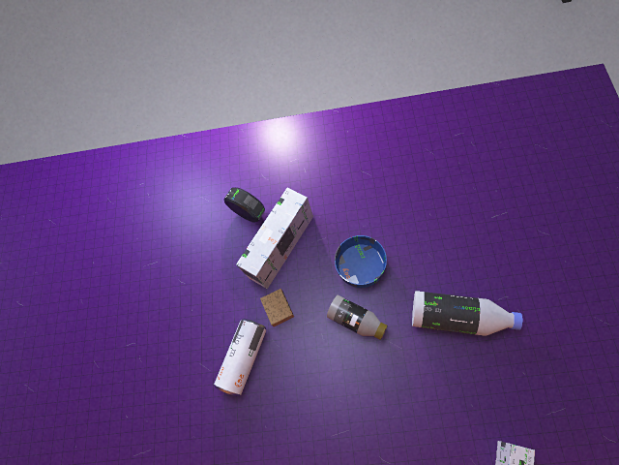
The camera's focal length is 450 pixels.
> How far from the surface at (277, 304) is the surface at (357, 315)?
16.1cm
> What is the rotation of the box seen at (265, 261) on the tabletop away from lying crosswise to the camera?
58 degrees
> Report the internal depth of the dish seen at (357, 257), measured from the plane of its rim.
3.8cm
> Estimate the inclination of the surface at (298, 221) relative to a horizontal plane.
89 degrees
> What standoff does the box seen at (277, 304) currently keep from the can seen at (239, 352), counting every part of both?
1.2cm
